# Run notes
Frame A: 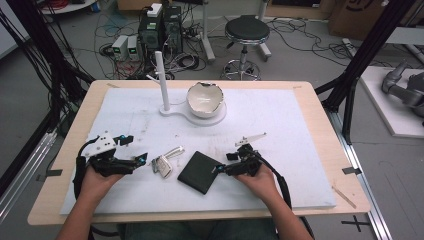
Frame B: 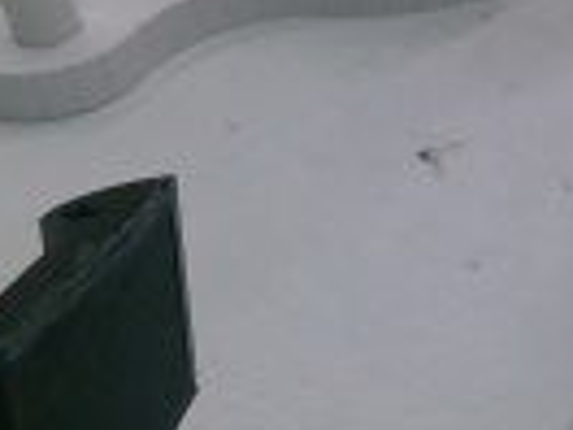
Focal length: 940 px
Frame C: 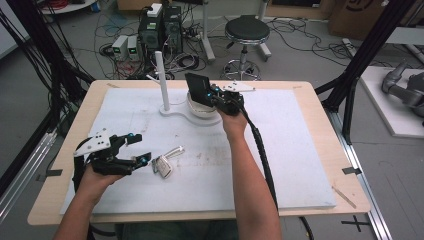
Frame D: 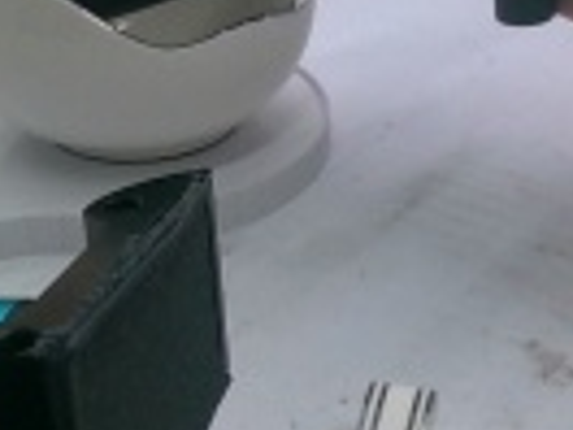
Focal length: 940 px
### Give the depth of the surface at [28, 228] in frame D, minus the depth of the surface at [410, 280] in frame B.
4.4in

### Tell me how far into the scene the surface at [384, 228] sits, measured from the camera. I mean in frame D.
13.6in

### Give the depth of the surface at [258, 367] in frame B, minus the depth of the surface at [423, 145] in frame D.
-7.7in

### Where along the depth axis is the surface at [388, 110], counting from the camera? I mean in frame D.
16.9in

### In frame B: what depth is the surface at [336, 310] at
8.4in

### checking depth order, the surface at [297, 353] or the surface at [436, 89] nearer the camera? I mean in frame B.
The surface at [297, 353]

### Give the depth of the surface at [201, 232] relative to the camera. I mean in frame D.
4.0in

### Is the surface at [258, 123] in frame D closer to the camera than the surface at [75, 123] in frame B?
No

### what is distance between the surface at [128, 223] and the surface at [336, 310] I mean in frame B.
4.9in

